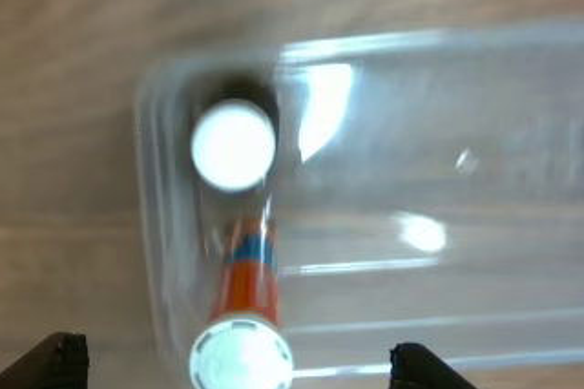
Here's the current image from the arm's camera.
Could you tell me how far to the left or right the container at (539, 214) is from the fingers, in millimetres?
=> right: 170
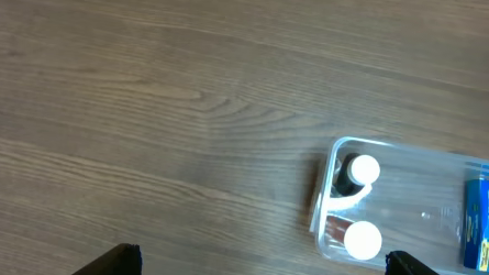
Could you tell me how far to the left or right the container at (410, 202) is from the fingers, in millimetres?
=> right: 199
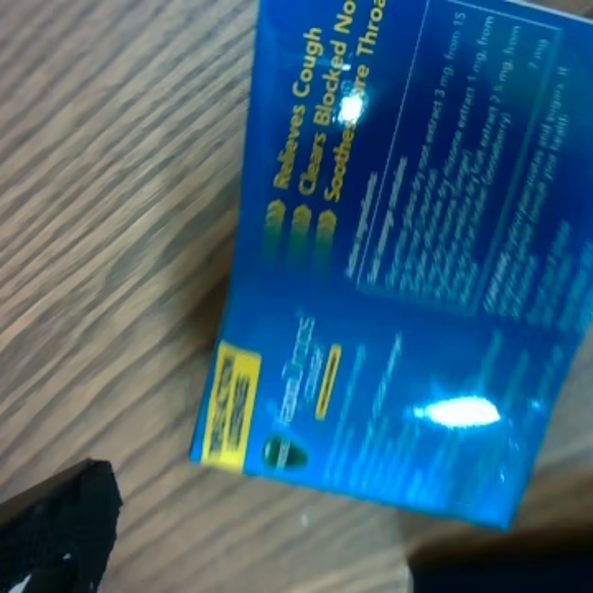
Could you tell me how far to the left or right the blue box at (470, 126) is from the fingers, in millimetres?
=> right: 19
